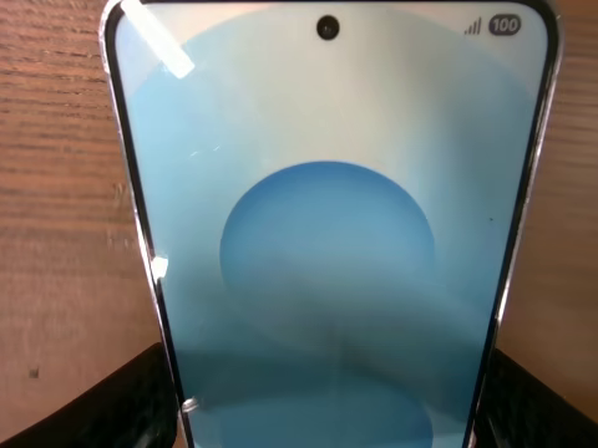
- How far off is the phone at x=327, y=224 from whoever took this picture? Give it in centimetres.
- around 7.3 centimetres
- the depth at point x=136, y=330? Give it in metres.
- around 0.123 metres
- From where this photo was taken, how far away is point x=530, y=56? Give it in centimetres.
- around 5.9 centimetres
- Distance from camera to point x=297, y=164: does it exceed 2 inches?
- yes
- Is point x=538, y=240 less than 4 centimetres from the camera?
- no
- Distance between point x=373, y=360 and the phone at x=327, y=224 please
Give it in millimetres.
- around 32 millimetres
